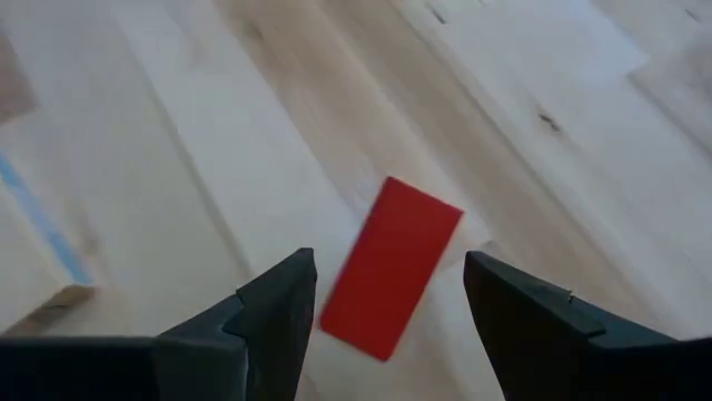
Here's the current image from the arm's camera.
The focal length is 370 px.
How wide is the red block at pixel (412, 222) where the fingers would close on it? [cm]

That'd be about 2.8 cm.

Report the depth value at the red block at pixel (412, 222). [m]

Its depth is about 0.126 m.

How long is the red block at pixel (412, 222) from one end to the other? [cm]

I'd put the red block at pixel (412, 222) at 5.8 cm.

